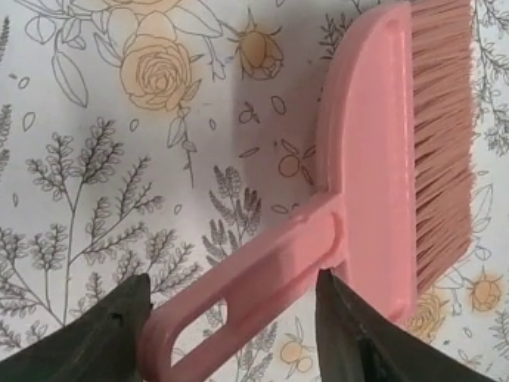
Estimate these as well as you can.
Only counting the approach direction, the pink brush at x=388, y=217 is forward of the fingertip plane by 5 cm.
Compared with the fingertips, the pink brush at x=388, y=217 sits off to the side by 5 cm right.
